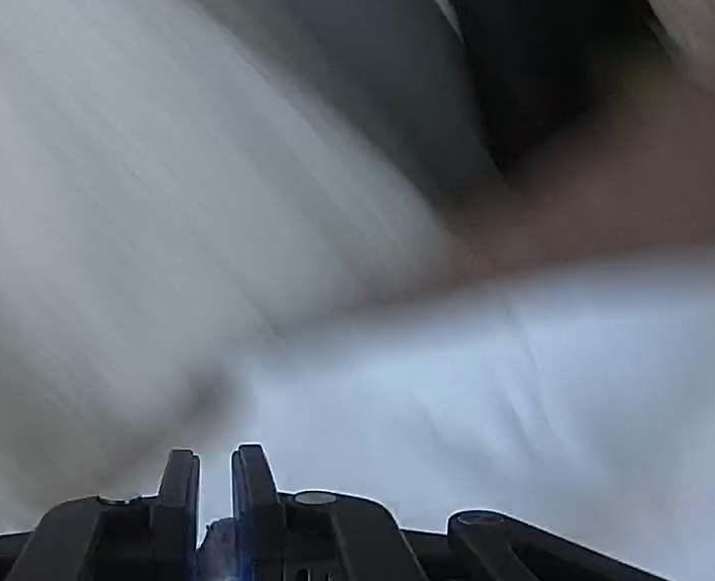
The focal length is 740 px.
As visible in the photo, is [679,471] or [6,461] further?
[6,461]

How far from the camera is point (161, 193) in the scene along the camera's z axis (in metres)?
0.509

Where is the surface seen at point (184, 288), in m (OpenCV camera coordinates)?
(-0.128, -0.001, 0.535)

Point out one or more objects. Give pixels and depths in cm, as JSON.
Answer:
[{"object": "white T-shirt", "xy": [626, 405], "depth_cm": 24.9}]

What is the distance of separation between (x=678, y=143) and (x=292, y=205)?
11.34 inches

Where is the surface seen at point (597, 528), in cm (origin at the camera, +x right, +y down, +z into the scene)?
(8.2, 7.8, 22.7)

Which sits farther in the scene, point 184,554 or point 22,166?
point 22,166

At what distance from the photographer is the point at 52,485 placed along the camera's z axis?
56.0 cm

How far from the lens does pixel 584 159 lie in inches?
14.41

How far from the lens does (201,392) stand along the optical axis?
55.4 cm

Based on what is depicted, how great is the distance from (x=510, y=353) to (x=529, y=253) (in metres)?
0.068

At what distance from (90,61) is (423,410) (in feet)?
1.106

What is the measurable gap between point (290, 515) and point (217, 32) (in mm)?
451

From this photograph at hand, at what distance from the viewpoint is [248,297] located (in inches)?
21.47

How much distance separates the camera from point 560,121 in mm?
627

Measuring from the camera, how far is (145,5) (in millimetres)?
462

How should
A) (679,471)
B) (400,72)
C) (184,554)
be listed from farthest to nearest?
(400,72), (679,471), (184,554)

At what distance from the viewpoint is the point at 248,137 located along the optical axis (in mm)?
511
